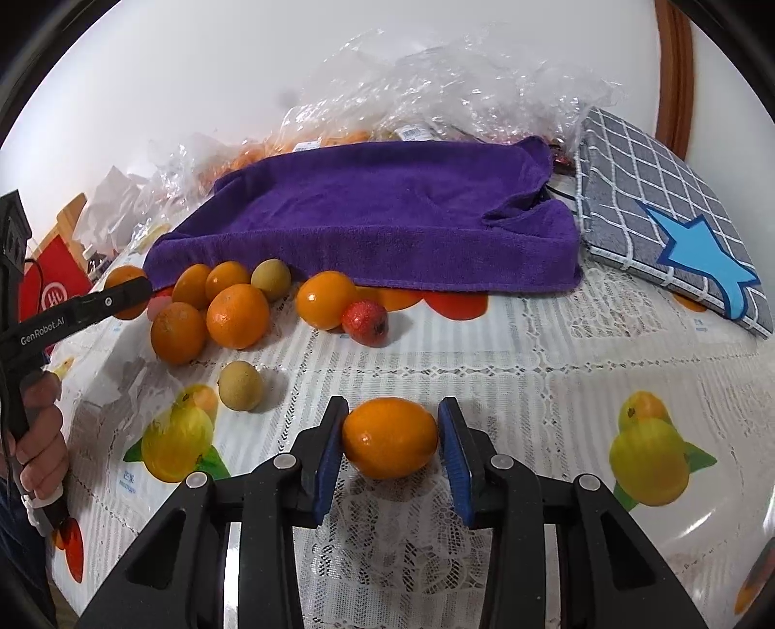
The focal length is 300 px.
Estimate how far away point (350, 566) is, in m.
0.084
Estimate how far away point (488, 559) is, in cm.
8.0
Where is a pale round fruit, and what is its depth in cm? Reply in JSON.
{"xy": [240, 385], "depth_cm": 12.6}
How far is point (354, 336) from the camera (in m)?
0.149
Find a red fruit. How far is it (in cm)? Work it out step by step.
Location: (366, 321)
Opposite edges: (345, 311), (387, 332)
Apparent span = sqrt((387 - 345)^2 + (332 - 311)^2) = 47 px
True span ≈ 2.4 cm
Depth = focal length * true span / apparent span = 300 * 2.4 / 47 = 15.3 cm
